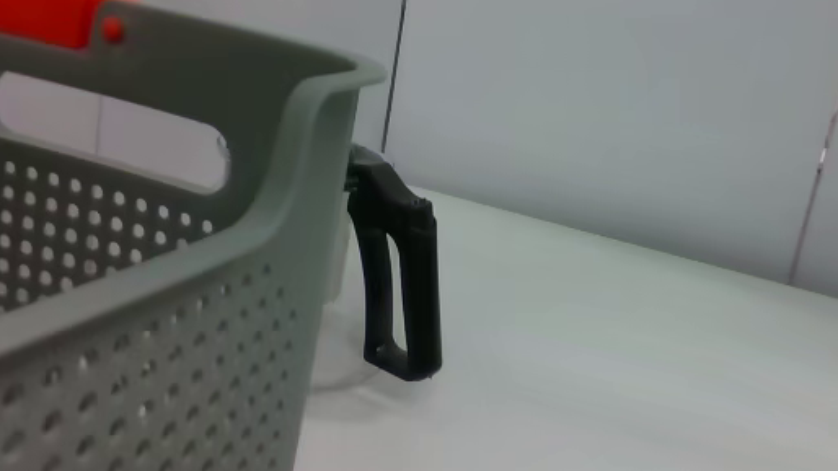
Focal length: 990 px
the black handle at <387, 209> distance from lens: 47 cm
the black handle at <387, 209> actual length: 11 cm
